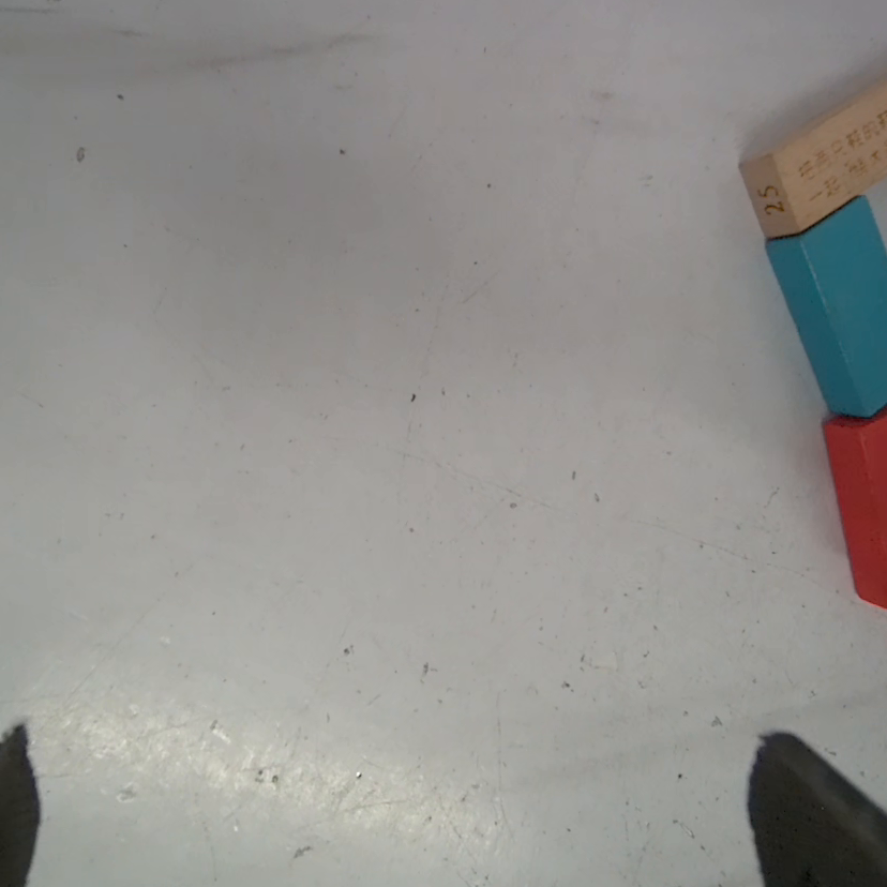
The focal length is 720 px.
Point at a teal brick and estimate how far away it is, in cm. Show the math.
Location: (835, 273)
Opposite edges: (817, 224), (886, 404)
Size in pixels = sqrt((886 - 817)^2 + (404 - 224)^2) = 193 px
Physical size ≈ 5.9 cm
Depth = focal length * physical size / size in pixels = 720 * 5.9 / 193 = 22.0 cm
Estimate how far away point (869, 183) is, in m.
0.223
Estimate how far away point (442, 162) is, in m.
0.198
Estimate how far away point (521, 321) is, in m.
0.207
